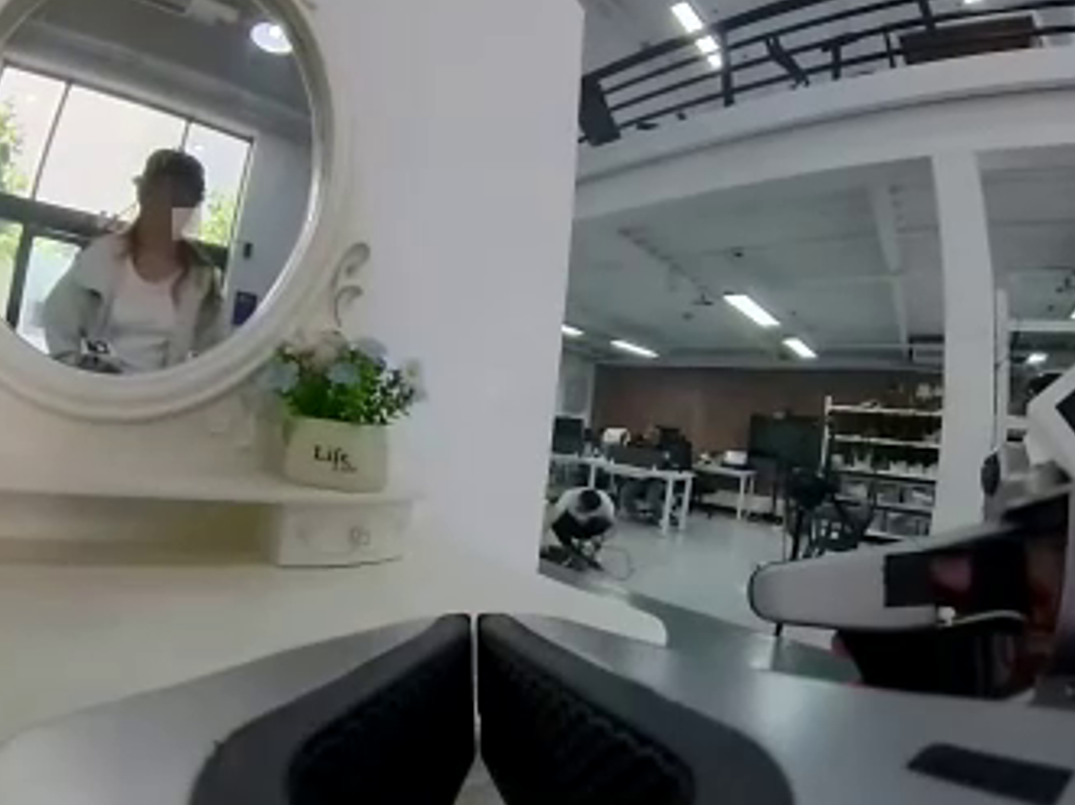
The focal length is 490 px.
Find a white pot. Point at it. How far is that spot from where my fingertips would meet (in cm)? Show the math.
Where the fingertips would meet: at (512, 602), depth ≈ 11.0 cm
White pot: at (329, 456), depth ≈ 52.5 cm
Forward = object depth - fingertip depth = 52.5 - 11.0 = 41.5 cm
Right of the fingertips ≈ -17.2 cm
Down from the fingertips ≈ 3.4 cm
Straight-line distance = √(forward² + right² + down²) = √(41.5² + (-17.2)² + 3.4²) = 45.1 cm
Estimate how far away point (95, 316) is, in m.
0.464
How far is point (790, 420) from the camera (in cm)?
463.5
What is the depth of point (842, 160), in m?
2.051
